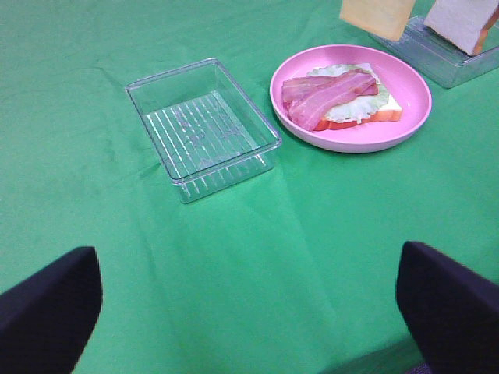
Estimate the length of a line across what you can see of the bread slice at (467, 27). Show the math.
True span ≈ 9.7 cm
Opposite edges: (429, 27), (490, 27)
Span in the image = 490 − 429 = 61 px
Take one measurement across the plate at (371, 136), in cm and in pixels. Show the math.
True span ≈ 20.9 cm
Opposite edges: (270, 98), (431, 98)
Span in the image = 431 − 270 = 161 px
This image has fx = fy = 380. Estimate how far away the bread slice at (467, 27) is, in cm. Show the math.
Depth = focal length × true span ÷ span in the image = 380 × 9.7 ÷ 61 = 60.4 cm
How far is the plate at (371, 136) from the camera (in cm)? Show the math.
Depth = focal length × true span ÷ span in the image = 380 × 20.9 ÷ 161 = 49.3 cm
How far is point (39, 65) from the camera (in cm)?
62.7
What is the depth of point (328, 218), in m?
0.422
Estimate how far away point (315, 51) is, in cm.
57.5
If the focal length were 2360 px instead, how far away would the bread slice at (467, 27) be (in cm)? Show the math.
Depth = focal length × true span ÷ span in the image = 2360 × 9.7 ÷ 61 = 375.3 cm
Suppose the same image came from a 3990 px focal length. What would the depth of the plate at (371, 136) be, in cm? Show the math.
Depth = focal length × true span ÷ span in the image = 3990 × 20.9 ÷ 161 = 518.0 cm
